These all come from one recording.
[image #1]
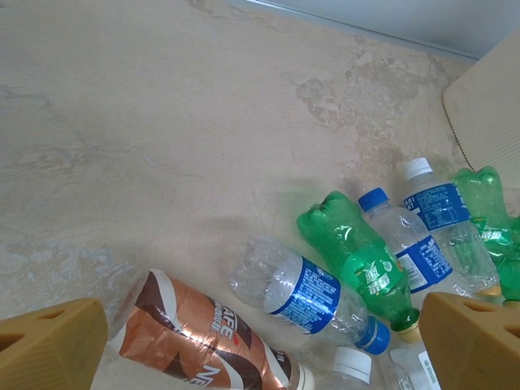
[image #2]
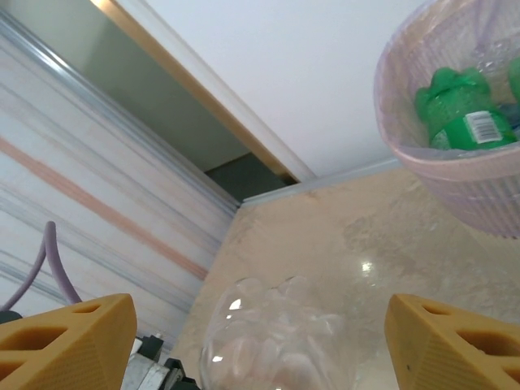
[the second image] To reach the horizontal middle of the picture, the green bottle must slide left.
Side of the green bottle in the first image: right.
